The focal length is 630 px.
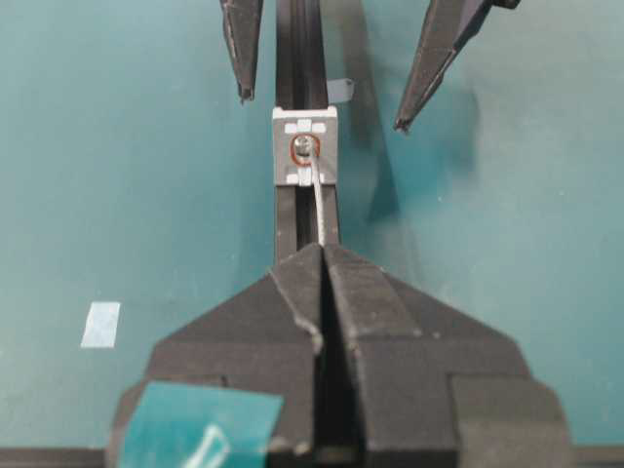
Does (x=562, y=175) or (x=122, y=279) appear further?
(x=562, y=175)

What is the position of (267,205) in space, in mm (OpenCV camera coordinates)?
(-15, -14, 237)

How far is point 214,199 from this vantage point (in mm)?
239

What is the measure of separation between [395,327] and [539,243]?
15.6cm

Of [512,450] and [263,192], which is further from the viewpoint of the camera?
[263,192]

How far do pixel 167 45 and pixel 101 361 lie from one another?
16.6 cm

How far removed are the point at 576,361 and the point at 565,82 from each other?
144 mm

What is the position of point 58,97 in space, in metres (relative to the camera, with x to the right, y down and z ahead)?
(-0.108, -0.063, 0.275)

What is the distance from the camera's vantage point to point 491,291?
0.704 feet

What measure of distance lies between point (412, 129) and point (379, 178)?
0.033 meters

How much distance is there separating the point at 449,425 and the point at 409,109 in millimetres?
160

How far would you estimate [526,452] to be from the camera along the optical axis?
0.225 ft

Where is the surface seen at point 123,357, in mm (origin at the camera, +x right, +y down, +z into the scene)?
(-57, 36, 197)

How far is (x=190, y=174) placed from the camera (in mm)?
247

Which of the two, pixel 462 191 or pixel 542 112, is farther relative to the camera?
pixel 542 112

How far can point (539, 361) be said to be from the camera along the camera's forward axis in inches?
7.80

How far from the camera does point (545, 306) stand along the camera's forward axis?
0.211 metres

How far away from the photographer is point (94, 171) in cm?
24.8

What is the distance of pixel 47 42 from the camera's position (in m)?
0.301

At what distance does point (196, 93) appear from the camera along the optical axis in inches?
10.93

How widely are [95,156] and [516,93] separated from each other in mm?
182

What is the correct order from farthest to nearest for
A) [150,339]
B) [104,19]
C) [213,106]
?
[104,19], [213,106], [150,339]

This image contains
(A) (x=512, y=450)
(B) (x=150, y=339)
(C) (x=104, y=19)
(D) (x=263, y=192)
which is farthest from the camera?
(C) (x=104, y=19)
